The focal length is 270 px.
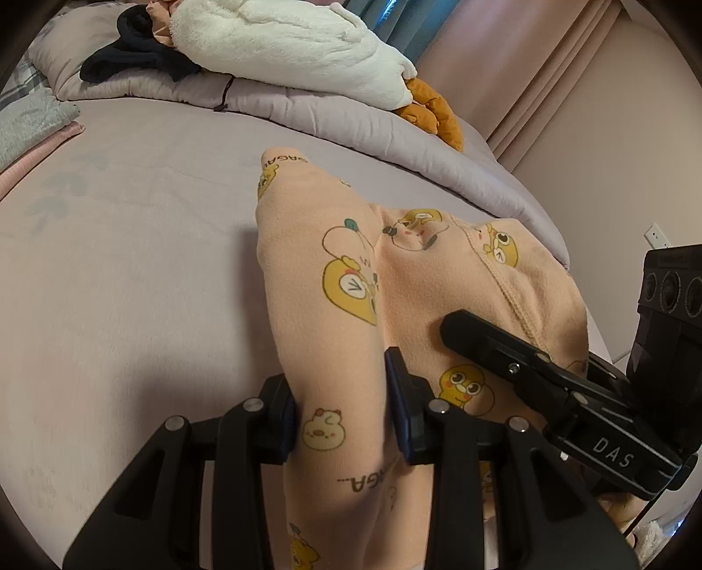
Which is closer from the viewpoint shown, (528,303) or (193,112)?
(528,303)

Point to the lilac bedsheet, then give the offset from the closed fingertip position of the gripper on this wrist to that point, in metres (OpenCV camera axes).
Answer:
(132, 263), offset (-0.142, -0.050, 0.001)

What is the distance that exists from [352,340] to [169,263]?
0.442 feet

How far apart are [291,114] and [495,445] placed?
0.416 meters

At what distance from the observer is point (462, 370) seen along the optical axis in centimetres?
12.6

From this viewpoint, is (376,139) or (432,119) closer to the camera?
(376,139)

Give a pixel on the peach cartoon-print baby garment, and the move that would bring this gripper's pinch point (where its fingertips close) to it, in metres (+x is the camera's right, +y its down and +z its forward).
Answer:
(351, 272), offset (0.000, -0.041, -0.017)

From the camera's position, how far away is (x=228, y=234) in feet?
0.605

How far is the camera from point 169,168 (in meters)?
0.193

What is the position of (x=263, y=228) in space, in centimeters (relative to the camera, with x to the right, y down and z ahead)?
(-4.3, -2.9, 12.6)

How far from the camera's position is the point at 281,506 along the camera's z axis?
97 mm

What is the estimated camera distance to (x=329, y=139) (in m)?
0.364

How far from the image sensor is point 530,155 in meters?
1.044

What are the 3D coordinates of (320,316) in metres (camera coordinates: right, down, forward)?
(-0.011, 0.011, 0.098)

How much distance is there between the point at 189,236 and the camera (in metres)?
0.166

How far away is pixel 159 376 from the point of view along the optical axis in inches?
4.21

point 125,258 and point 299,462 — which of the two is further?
point 125,258

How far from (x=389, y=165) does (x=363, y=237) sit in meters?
0.339

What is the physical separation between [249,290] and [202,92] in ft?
1.086
